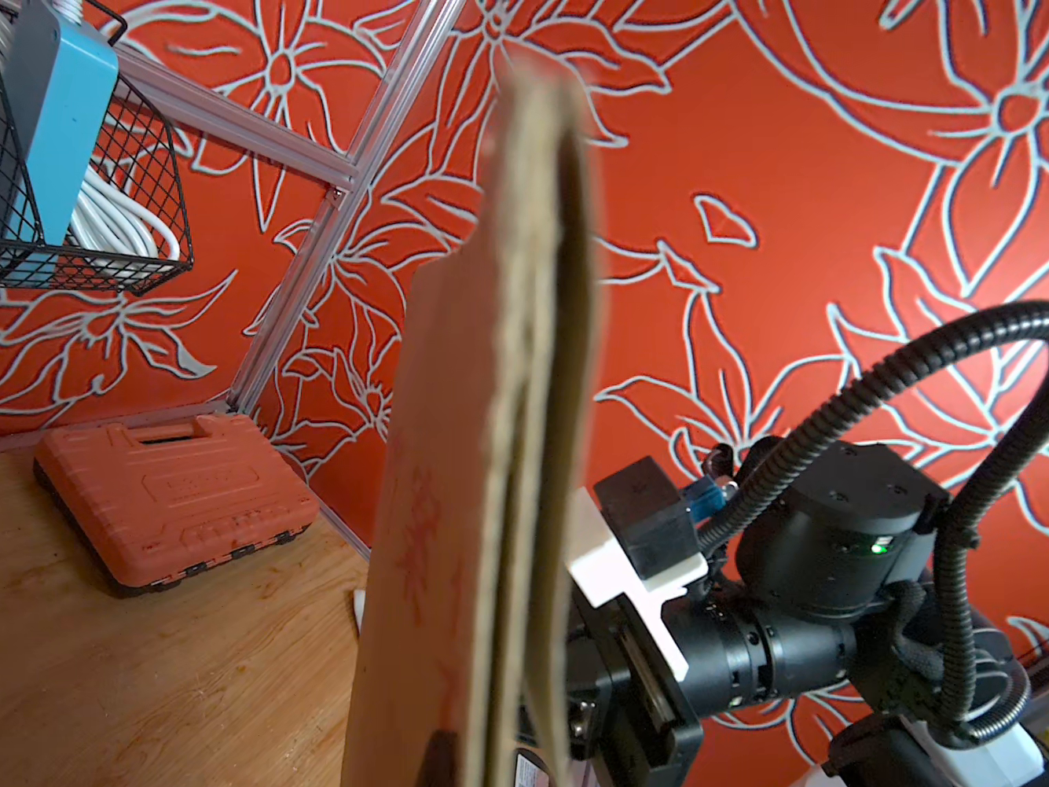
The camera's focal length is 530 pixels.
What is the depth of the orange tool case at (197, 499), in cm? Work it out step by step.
True size ≈ 27.3 cm
Edge pixels: (66, 513), (308, 489)
Apparent size = √((308 - 66)² + (513 - 489)²) = 243 px
Depth = focal length · true size / apparent size = 530 · 27.3 / 243 = 59.5 cm
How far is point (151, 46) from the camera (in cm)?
45.7
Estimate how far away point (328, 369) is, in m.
0.86
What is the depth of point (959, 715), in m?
0.26
